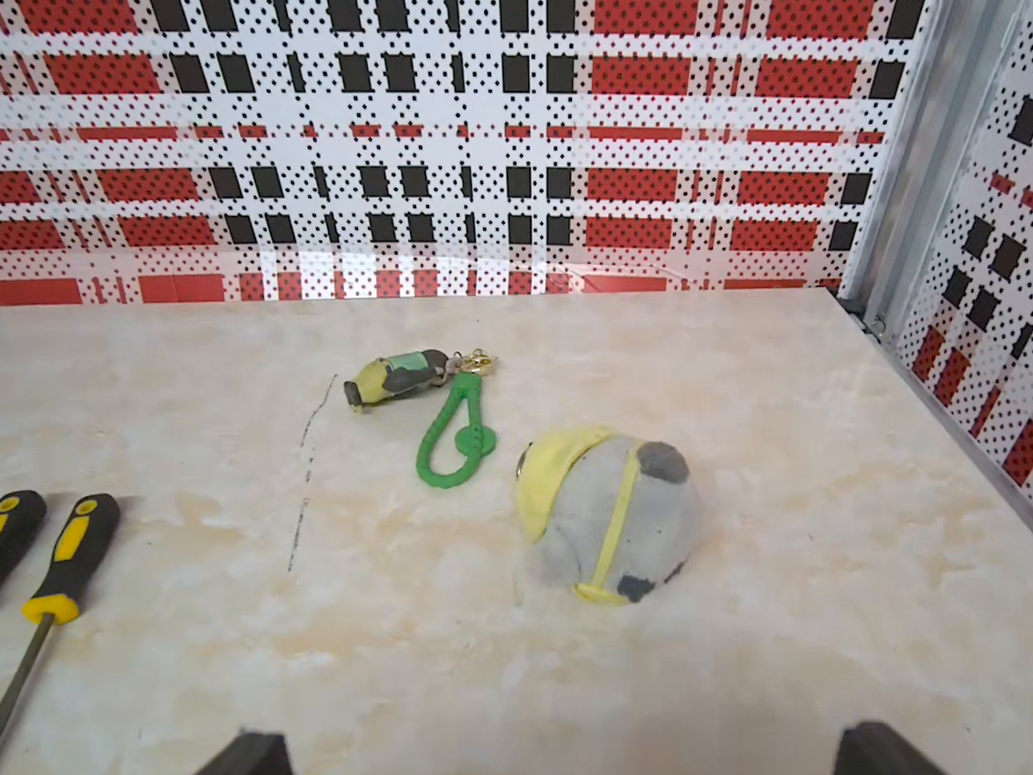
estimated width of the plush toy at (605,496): 7.2 centimeters.
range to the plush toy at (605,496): 22.2 centimeters.
